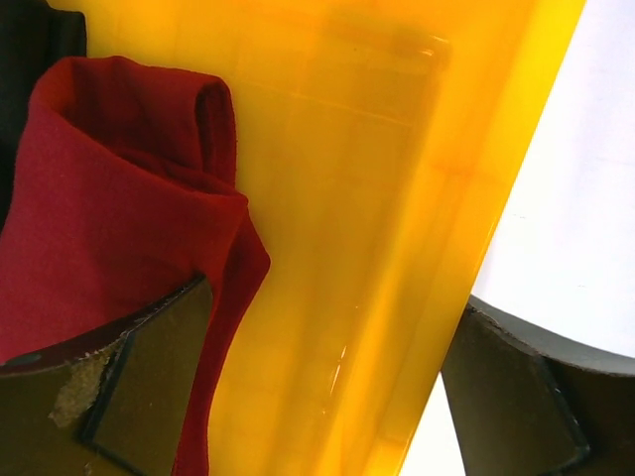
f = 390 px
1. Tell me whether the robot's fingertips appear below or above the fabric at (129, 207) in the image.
Below
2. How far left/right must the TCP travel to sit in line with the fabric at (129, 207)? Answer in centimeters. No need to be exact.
Left by 6 cm
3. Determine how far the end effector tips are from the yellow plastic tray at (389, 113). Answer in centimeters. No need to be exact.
7 cm
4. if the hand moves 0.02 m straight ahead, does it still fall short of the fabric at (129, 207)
No
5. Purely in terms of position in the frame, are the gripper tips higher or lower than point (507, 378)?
Higher
